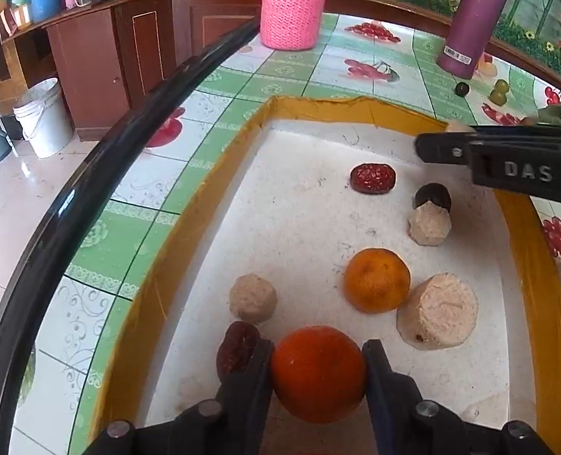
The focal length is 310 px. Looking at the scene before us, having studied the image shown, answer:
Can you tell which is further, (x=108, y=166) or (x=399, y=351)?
(x=108, y=166)

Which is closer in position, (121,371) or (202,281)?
(121,371)

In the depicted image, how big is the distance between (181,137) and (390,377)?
0.714 feet

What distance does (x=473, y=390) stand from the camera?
0.121 metres

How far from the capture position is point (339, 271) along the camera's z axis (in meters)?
0.163

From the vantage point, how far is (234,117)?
9.82 inches

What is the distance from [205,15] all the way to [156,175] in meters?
1.201

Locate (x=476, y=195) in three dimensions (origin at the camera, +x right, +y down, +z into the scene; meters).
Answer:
(0.150, -0.029, 0.209)

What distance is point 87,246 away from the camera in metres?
0.165

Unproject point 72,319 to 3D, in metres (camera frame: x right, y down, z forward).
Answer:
(-0.114, 0.045, 0.137)

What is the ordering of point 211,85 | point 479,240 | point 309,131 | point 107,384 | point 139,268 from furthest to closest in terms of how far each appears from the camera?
point 211,85 → point 309,131 → point 479,240 → point 139,268 → point 107,384

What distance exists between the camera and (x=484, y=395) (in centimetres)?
11.9

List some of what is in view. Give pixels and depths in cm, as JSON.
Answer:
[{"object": "large pale peeled chunk", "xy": [439, 312], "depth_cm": 12.2}, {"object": "dark round fruit", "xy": [432, 196], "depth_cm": 17.9}, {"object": "deep orange tangerine", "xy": [318, 373], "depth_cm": 8.8}, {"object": "dark red date", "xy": [236, 350], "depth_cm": 12.0}, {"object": "tray", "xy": [543, 274], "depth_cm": 12.4}, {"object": "lighter orange tangerine", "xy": [376, 279], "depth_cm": 13.3}]

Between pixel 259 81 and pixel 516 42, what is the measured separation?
1292mm

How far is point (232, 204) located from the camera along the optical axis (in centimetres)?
18.6

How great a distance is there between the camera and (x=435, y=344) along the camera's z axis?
123 millimetres

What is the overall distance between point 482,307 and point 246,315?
0.444 feet

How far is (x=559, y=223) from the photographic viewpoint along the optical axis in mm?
208
